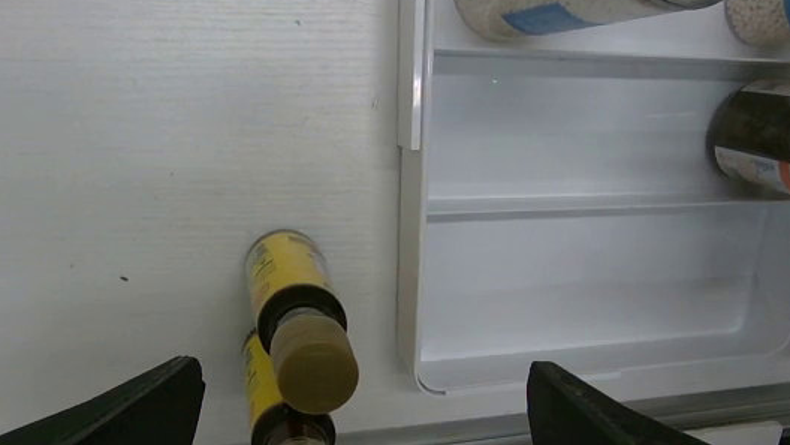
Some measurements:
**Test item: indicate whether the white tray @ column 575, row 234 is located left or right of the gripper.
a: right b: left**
a

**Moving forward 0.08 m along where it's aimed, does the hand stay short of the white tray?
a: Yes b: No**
a

